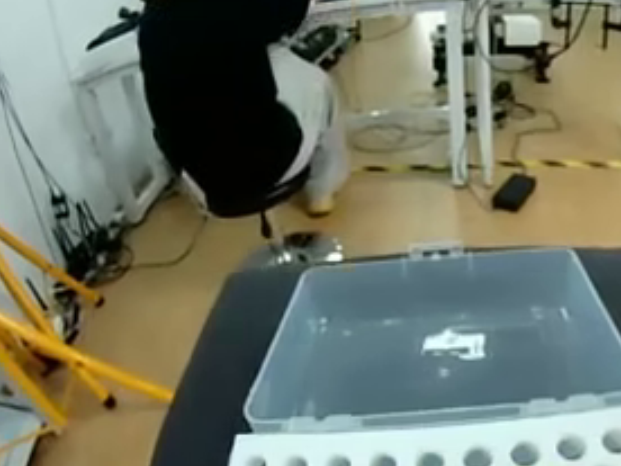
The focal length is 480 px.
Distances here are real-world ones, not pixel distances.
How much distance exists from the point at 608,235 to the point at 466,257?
1399mm

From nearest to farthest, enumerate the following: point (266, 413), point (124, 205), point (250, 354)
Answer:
point (266, 413) → point (250, 354) → point (124, 205)

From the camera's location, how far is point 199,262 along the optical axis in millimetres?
1804

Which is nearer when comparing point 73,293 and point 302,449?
point 302,449

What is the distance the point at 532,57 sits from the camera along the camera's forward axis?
2550 millimetres

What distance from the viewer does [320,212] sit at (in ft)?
6.00

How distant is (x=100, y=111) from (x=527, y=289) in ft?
7.42

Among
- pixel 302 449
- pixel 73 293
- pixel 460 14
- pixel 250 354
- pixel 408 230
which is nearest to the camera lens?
pixel 302 449

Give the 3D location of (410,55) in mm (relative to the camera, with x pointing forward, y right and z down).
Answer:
(3288, 646, -1306)

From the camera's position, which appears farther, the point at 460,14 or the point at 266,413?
the point at 460,14

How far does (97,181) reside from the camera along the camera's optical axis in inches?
88.03

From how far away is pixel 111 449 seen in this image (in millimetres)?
1213

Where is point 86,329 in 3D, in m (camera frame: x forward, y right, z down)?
(1.682, -0.891, 0.320)

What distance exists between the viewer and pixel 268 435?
138 mm

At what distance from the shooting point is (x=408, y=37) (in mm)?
3778

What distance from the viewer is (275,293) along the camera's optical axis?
0.30 meters

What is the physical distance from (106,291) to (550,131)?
2.04 meters

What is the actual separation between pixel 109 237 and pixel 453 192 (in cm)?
152.4

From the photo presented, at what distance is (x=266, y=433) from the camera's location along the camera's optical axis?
0.470 feet

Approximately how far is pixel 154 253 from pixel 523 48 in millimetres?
2293

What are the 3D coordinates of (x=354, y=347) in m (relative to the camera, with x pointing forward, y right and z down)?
(0.219, 0.020, 0.053)

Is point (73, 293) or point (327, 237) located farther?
point (73, 293)

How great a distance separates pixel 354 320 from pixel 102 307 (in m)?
1.78
